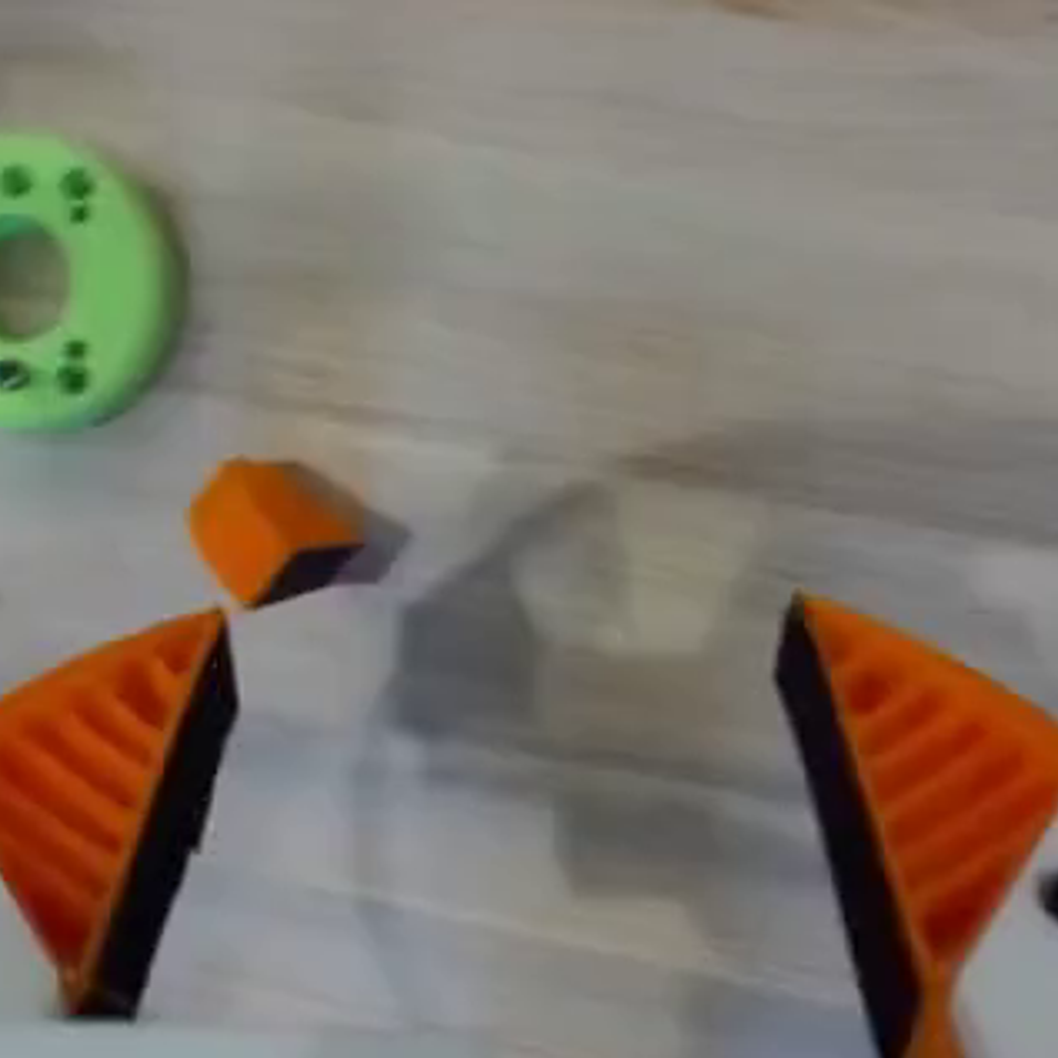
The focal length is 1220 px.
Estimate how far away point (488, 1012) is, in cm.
38.2
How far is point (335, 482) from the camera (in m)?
0.38
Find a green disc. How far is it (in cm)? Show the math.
Position in the image: (8, 185)
Edges: (28, 135), (28, 428)
Apparent size = 428 - 135 = 293 px
Actual size: about 8.6 cm
Depth = focal length * actual size / apparent size = 1220 * 8.6 / 293 = 35.8 cm
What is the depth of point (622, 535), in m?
0.37
